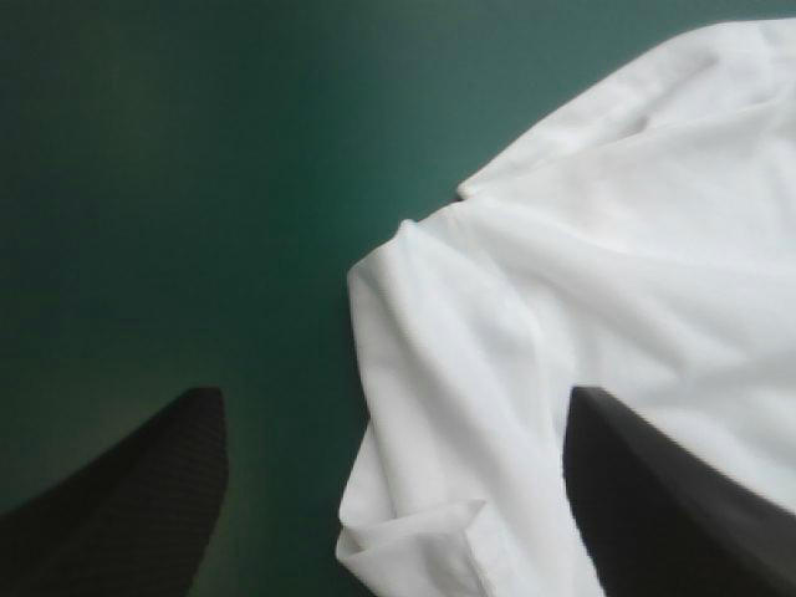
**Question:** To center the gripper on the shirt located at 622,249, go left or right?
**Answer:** right

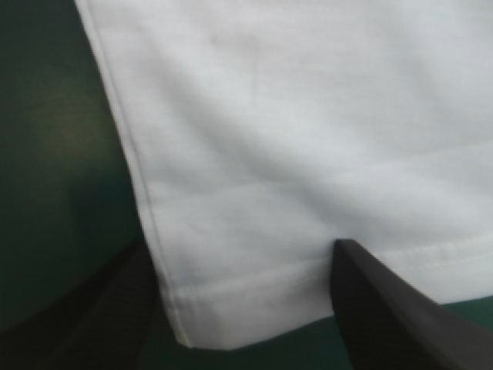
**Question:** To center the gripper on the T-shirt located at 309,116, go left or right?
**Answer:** right

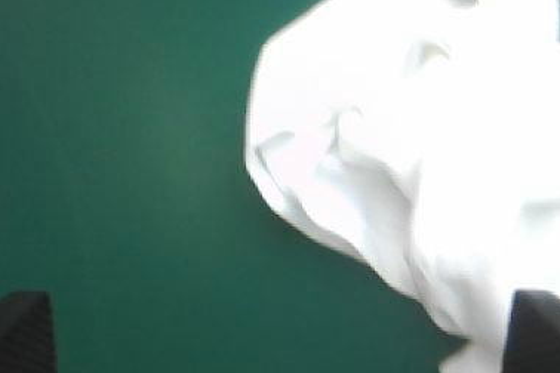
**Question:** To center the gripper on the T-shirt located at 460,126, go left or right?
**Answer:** right

